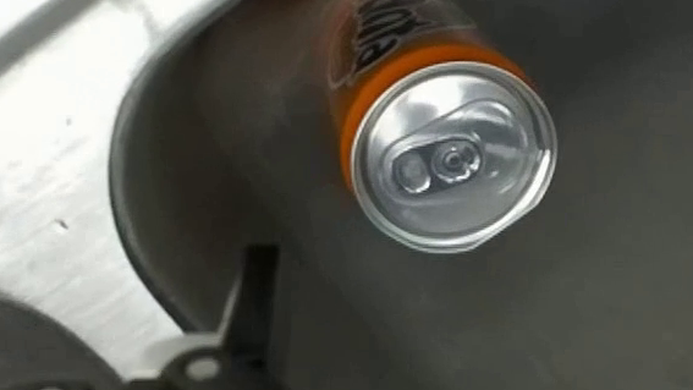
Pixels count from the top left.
Give the depth of the point at (570, 29) relative to the camera.
[A] 32.7 centimetres
[B] 68.9 centimetres
[A]
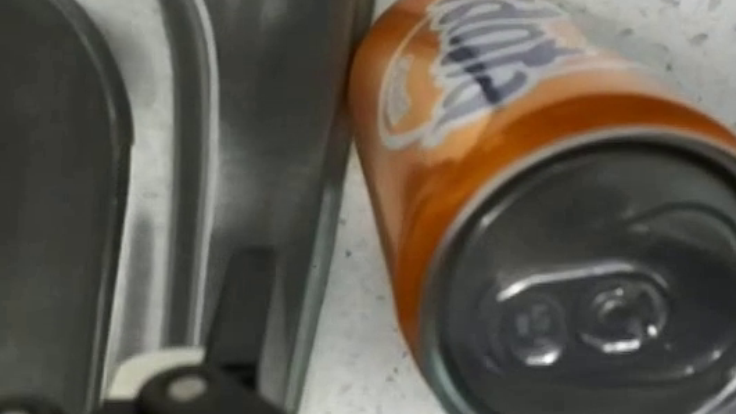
Give the depth of the point at (261, 53) relative to the camera.
[A] 37.9 centimetres
[B] 63.9 centimetres
[C] 22.5 centimetres
[D] 13.4 centimetres
[C]
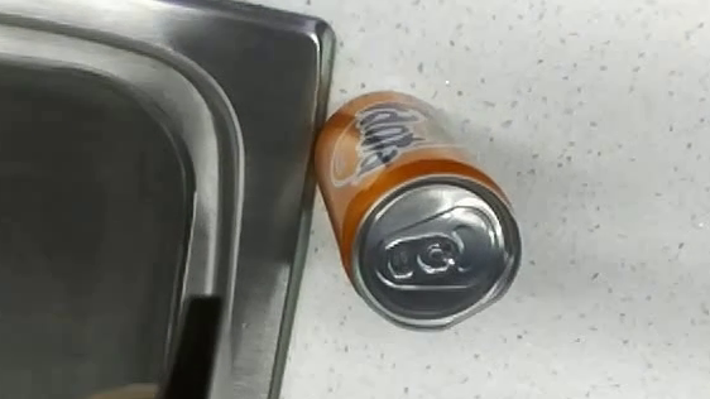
Give the depth of the point at (686, 53) relative to the camera.
[A] 39.0 centimetres
[B] 80.7 centimetres
[C] 56.1 centimetres
[A]
